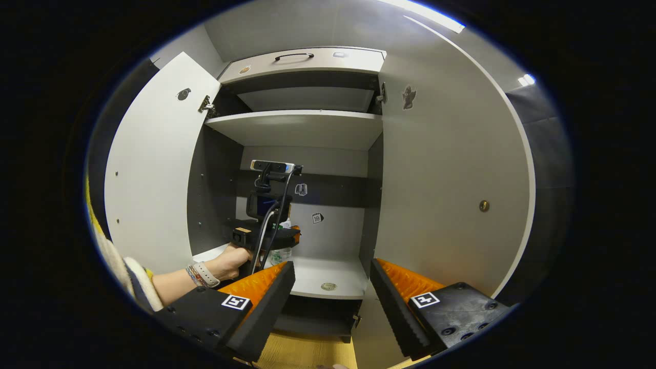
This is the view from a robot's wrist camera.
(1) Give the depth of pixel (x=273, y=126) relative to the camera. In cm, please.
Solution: Depth: 39 centimetres.
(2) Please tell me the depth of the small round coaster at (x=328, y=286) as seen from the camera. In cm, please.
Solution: Maybe 33 centimetres.
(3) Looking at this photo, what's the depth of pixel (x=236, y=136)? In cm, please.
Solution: About 46 centimetres from the camera.
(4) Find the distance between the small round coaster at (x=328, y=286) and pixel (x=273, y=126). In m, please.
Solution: The distance is about 0.48 metres.
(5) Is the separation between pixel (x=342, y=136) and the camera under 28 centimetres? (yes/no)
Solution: no
